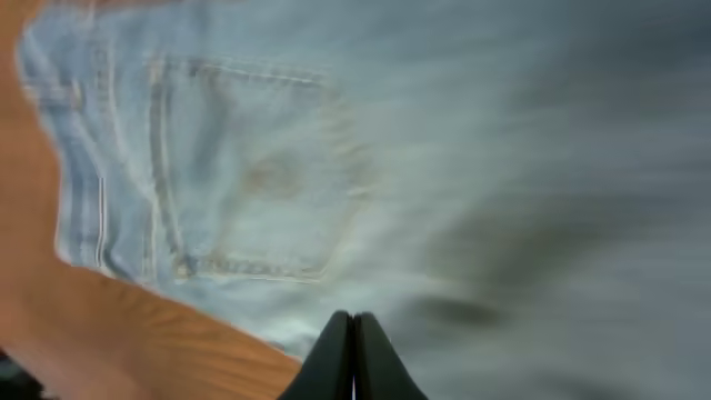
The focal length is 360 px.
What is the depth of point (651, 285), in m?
0.136
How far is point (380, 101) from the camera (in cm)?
18.0
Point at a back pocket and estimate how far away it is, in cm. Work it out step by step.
Location: (260, 162)
Edge pixels: (254, 277), (260, 63)
Size in the image = √((260 - 254)² + (277 - 63)²) = 214 px
True size ≈ 13.3 cm
Distance = focal length × true size / size in the image = 360 × 13.3 / 214 = 22.4 cm
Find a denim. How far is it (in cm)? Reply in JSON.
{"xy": [423, 161], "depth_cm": 17.5}
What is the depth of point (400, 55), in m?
0.170
